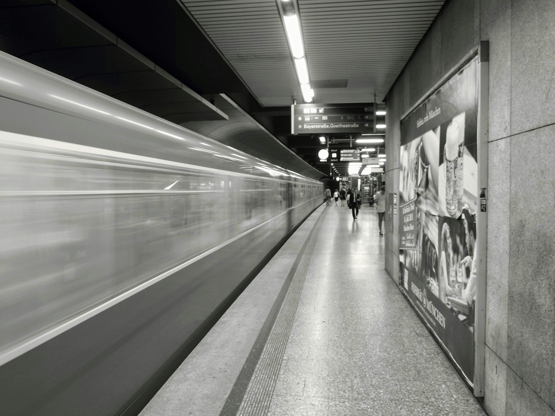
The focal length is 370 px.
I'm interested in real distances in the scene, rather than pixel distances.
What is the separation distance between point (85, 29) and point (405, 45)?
12.3 ft

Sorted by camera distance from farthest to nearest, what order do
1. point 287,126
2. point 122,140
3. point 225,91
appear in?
1. point 287,126
2. point 225,91
3. point 122,140

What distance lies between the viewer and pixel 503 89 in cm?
230

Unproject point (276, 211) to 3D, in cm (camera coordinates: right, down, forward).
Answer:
(-2, 7, 887)

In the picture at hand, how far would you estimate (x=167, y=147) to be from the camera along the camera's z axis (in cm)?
305

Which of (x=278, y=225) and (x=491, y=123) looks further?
(x=278, y=225)

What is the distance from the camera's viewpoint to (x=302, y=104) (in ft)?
24.4

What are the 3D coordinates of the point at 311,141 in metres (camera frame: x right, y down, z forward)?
(1.71, -3.33, 18.34)

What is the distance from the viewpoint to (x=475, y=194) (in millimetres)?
2590

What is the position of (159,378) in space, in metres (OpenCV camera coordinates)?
(-0.94, 1.36, 2.95)

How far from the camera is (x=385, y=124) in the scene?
9.40 m

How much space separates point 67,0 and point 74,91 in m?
3.30

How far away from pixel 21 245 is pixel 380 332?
3403mm

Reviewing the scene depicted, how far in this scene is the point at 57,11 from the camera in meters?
3.87

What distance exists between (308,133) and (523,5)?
5.50 meters

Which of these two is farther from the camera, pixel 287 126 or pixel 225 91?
pixel 287 126

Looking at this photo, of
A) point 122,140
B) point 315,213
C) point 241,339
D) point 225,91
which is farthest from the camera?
point 315,213

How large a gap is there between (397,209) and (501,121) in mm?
3136

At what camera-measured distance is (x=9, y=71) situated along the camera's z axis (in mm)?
1688

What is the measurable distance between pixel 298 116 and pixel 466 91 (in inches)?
194

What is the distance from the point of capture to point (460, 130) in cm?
289

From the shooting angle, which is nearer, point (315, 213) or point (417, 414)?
point (417, 414)

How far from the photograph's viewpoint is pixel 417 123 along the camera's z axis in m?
4.20
